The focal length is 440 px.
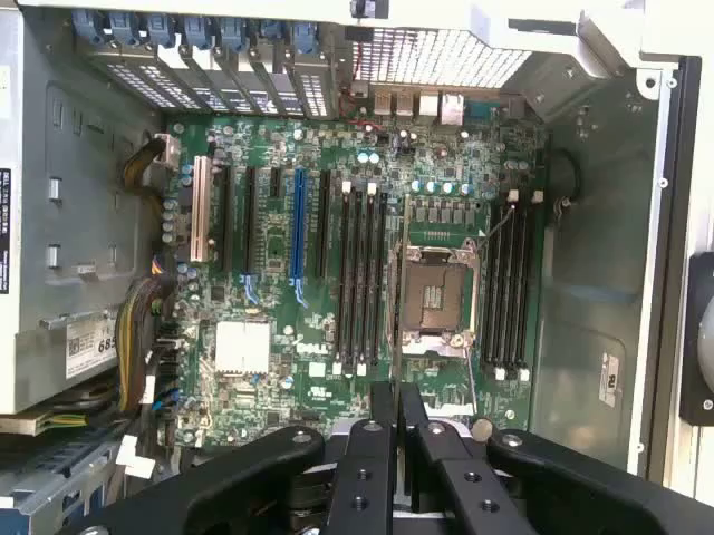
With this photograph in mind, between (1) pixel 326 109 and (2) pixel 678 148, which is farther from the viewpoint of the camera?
(1) pixel 326 109

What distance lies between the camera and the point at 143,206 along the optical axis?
344 millimetres

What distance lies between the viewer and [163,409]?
1.178 feet

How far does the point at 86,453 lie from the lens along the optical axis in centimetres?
31.0

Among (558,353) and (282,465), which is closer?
(282,465)

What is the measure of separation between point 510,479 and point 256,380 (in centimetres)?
30.0

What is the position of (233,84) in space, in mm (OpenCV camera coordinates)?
(-83, -129, 298)

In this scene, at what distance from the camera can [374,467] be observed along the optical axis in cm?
9.0

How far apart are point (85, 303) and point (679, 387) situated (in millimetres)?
346

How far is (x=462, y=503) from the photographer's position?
76mm

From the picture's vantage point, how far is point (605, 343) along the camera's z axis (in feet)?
0.898

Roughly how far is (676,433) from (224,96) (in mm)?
353

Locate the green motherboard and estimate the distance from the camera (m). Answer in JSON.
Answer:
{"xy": [446, 201], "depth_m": 0.367}

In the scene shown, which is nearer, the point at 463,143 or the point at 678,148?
the point at 678,148

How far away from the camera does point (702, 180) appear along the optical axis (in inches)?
8.51

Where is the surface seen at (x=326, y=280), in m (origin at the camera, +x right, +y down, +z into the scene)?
(-0.025, 0.006, 0.370)

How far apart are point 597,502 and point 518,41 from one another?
22.6cm

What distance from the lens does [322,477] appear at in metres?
0.099

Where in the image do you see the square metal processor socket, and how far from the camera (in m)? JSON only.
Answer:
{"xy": [434, 300], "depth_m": 0.370}
